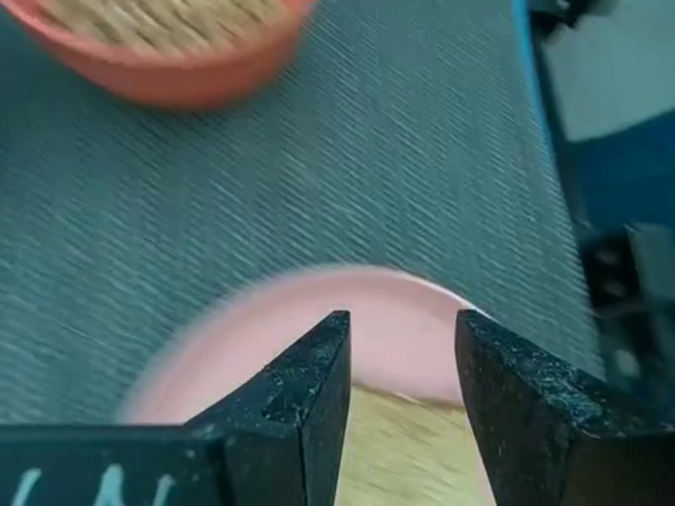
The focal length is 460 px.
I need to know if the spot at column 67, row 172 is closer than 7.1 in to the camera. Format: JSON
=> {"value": false}
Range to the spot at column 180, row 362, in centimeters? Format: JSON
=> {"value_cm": 19.3}
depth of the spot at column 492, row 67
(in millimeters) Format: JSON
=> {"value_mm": 311}
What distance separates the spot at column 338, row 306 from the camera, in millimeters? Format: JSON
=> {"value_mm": 219}
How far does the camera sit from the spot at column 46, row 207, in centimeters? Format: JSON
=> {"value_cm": 23.6}
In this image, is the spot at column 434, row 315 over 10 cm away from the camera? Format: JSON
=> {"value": true}
